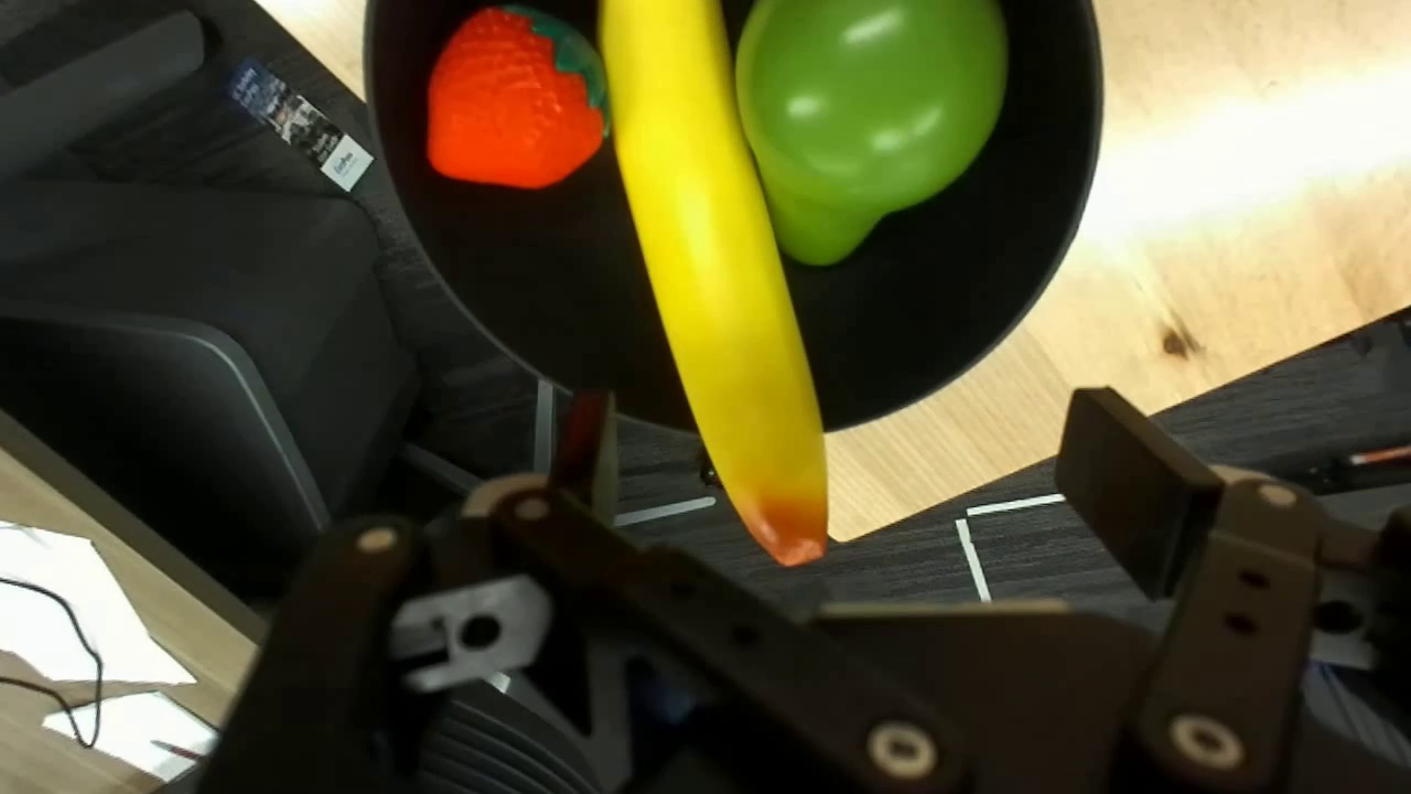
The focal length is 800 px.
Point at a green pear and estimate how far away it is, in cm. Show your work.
Position in the image: (871, 99)
Edges: (744, 133), (991, 133)
Size in pixels = 991 − 744 = 247 px
Actual size ≈ 5.9 cm
Depth = focal length × actual size ÷ size in pixels = 800 × 5.9 ÷ 247 = 19.1 cm
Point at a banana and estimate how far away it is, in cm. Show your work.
Position in the image: (706, 243)
Edges: (653, 294), (781, 262)
Size in pixels = √((781 − 653)² + (294 − 262)²) = 132 px
Actual size ≈ 3.7 cm
Depth = focal length × actual size ÷ size in pixels = 800 × 3.7 ÷ 132 = 22.4 cm
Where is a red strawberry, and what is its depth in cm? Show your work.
Position in the image: (496, 110)
Edges: (427, 95), (605, 100)
Size in pixels = √((605 − 427)² + (100 − 95)²) = 178 px
Actual size ≈ 4.3 cm
Depth = focal length × actual size ÷ size in pixels = 800 × 4.3 ÷ 178 = 19.3 cm
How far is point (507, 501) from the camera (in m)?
0.12
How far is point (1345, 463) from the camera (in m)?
1.41
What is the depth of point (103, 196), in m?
1.25
